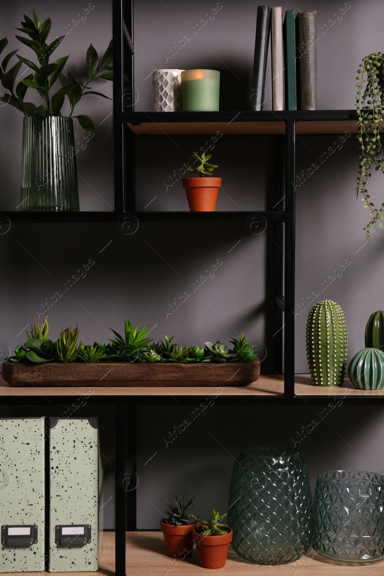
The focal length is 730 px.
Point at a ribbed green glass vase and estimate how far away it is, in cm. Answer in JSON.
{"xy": [49, 165], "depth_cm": 155.0}
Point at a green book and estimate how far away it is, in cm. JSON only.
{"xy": [289, 59], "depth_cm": 151.2}
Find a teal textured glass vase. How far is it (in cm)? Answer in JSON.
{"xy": [270, 506], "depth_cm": 154.4}
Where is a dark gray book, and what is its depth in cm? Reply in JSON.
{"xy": [261, 56], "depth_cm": 152.3}
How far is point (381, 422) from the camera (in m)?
1.742
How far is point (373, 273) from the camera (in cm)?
174.3
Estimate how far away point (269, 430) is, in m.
1.745
